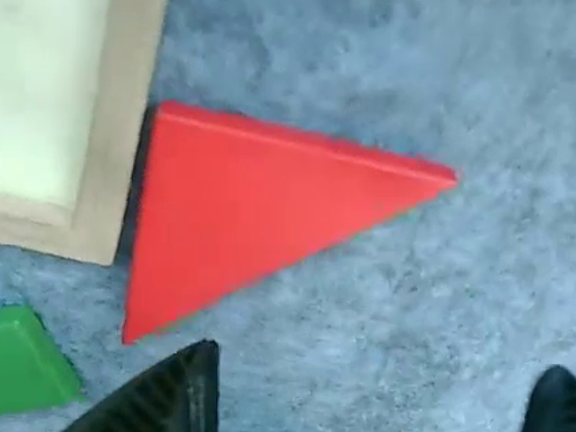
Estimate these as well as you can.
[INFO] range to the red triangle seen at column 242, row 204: 139 mm
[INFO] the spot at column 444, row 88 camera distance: 136 mm
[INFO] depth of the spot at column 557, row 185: 152 mm
